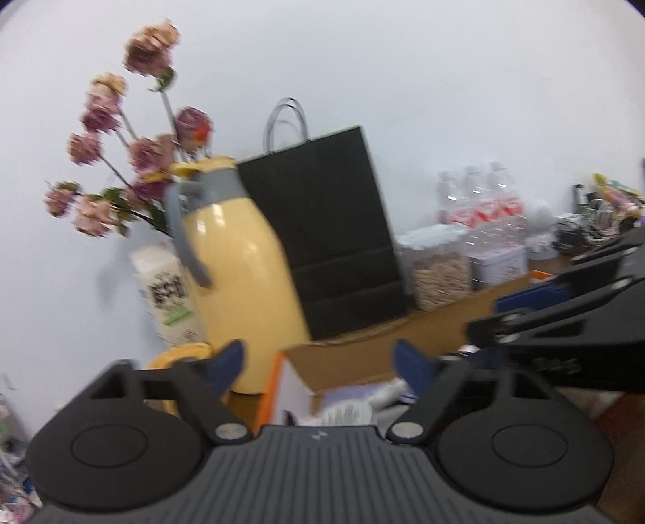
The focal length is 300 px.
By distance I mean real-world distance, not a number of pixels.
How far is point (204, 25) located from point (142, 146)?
434 millimetres

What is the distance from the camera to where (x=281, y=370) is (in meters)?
0.287

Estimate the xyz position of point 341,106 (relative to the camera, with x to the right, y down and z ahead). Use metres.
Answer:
(0.041, -0.331, 0.546)

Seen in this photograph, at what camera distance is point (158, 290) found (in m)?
0.429

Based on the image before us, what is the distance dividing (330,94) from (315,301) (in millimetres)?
415

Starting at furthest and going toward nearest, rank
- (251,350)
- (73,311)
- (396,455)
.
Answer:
(73,311) > (251,350) > (396,455)

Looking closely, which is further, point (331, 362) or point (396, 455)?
point (331, 362)

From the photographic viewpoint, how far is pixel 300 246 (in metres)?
0.493

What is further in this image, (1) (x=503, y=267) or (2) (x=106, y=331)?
(2) (x=106, y=331)

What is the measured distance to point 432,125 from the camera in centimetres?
54.9

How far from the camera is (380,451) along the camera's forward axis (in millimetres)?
53

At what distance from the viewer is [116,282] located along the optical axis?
2.030 feet

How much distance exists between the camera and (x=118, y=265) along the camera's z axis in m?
0.612

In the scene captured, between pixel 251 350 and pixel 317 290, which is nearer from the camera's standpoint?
pixel 251 350

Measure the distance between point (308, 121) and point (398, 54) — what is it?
265mm

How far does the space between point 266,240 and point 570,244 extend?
2.149 feet

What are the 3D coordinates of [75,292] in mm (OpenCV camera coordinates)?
(-676, 64, 626)

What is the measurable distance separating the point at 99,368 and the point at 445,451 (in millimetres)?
939

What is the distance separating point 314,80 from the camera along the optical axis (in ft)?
1.759

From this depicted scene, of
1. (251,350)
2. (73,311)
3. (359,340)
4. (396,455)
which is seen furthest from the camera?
(73,311)

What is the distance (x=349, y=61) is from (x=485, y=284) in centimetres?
52.3

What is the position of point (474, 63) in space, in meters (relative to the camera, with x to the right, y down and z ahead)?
(0.360, -0.483, 0.515)

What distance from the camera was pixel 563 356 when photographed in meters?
0.075
